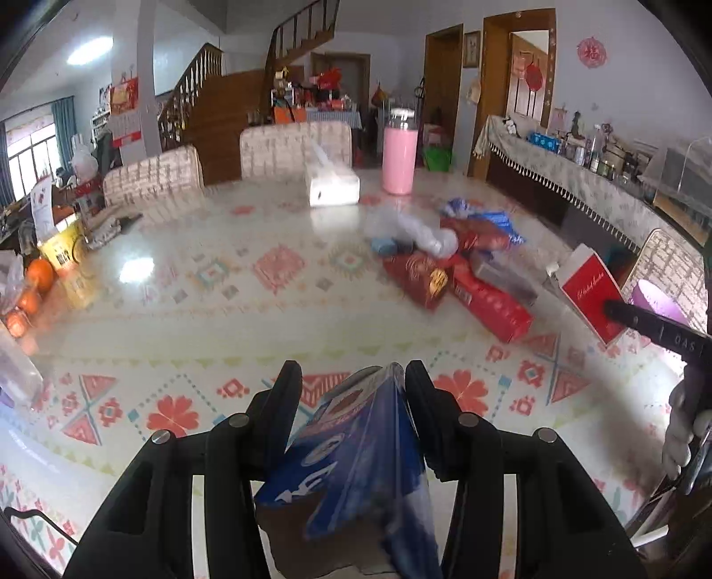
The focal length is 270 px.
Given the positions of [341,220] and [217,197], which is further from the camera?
[217,197]

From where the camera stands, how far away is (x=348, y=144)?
0.894m

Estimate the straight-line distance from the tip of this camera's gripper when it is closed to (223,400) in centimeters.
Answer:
14.0

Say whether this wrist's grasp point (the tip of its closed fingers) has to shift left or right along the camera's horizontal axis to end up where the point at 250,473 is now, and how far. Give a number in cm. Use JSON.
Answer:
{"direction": "left", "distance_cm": 2.9}

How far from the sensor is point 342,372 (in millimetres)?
229

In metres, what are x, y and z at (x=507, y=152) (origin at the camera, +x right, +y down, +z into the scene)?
(0.942, -0.883, 1.317)

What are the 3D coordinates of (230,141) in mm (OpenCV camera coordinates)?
(-1644, -2046, 2932)

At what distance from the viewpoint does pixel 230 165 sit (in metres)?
2.919

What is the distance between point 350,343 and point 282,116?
106.15 inches

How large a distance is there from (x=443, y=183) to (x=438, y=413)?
69.6 cm

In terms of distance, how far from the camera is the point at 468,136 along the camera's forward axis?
94.73 inches

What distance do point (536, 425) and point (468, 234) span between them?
24.0 centimetres

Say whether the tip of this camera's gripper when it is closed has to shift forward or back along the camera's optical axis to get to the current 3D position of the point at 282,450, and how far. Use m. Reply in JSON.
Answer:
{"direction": "back", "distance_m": 0.055}

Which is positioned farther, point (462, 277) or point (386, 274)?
point (386, 274)

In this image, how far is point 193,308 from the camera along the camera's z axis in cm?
28.1

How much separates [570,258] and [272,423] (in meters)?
0.273

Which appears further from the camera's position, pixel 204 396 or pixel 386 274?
pixel 386 274

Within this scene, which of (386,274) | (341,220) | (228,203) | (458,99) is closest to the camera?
(386,274)

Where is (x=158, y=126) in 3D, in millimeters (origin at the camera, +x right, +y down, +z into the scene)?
(-2212, -1913, 2031)

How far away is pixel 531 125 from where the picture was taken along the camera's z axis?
4.153 ft

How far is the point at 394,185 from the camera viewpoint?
536 millimetres

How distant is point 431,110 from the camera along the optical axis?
3119 mm

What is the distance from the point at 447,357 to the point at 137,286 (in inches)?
16.49

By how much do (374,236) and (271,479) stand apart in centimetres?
37.7

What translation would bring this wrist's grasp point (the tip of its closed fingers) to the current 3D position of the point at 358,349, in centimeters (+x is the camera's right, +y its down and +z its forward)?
(0.4, 1.4, 11.7)

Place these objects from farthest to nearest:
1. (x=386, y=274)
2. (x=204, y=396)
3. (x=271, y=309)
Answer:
(x=386, y=274), (x=271, y=309), (x=204, y=396)

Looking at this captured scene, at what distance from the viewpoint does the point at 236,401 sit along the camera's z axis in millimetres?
200
